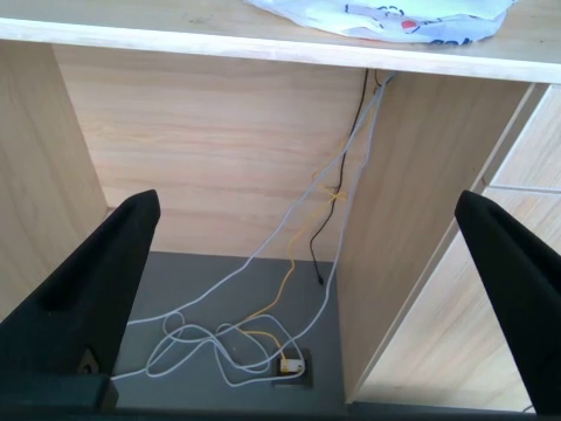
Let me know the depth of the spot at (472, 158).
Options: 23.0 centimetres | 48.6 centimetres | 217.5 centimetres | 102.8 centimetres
48.6 centimetres

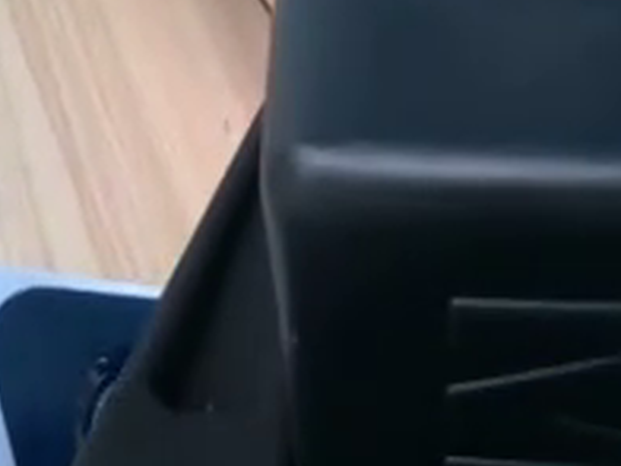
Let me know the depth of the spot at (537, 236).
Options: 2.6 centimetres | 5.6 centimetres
5.6 centimetres

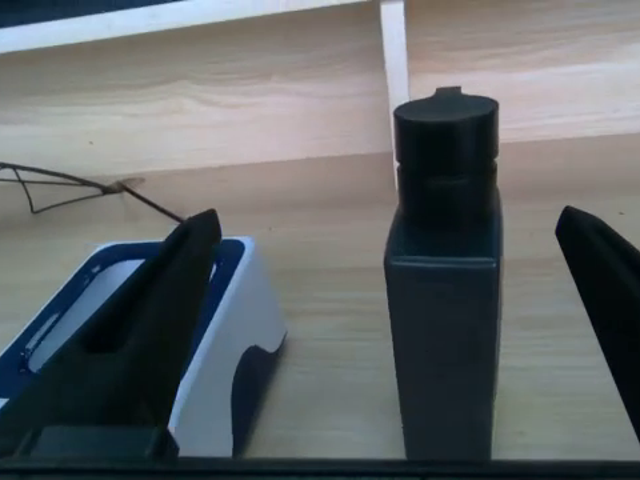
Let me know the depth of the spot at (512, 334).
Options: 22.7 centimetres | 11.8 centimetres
22.7 centimetres

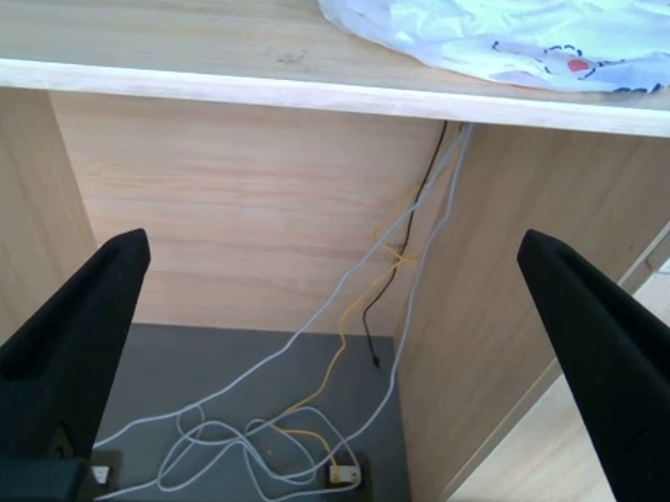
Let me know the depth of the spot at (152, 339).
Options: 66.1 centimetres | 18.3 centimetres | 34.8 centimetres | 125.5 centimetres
125.5 centimetres

